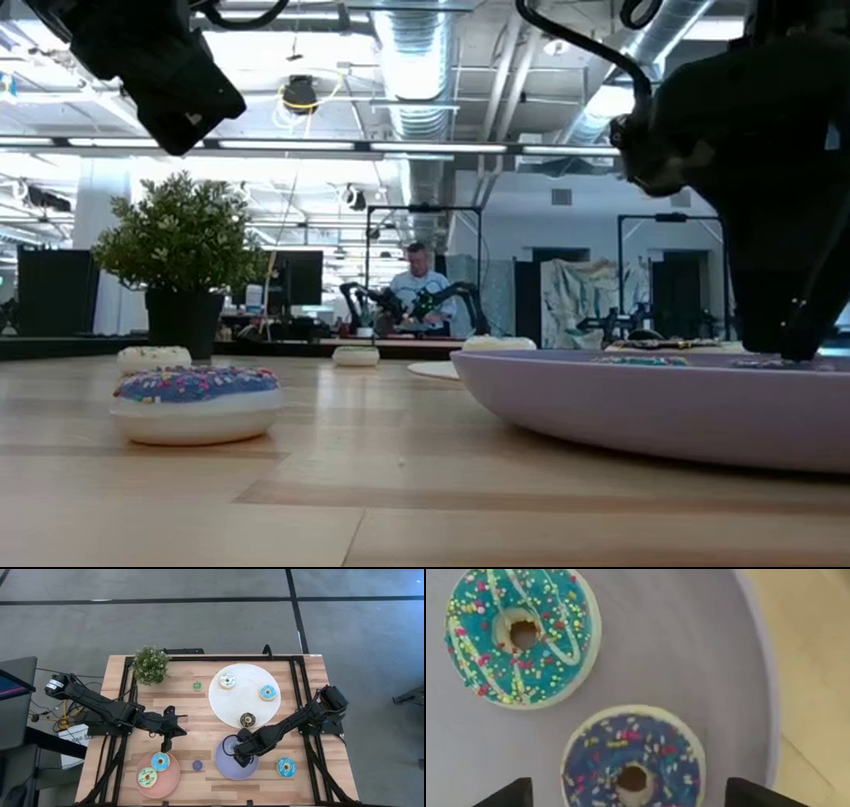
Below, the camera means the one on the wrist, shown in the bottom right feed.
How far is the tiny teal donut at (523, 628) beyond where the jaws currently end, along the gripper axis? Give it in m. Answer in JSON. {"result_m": 0.017}
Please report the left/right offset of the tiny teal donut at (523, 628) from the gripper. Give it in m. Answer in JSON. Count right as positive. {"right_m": -0.033}
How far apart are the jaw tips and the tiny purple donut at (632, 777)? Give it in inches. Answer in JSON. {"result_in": 0.2}
